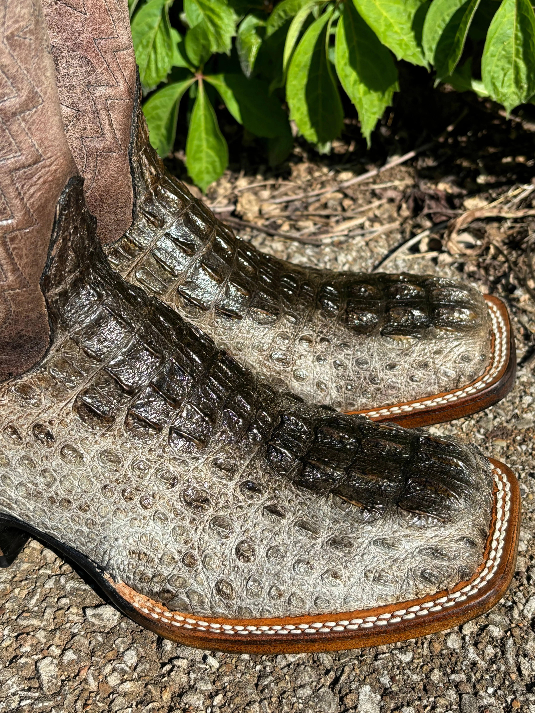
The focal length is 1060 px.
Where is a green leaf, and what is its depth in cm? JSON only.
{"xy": [314, 86], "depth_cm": 57.2}
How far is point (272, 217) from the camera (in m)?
0.636
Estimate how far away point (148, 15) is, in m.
0.573
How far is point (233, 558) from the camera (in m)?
0.388
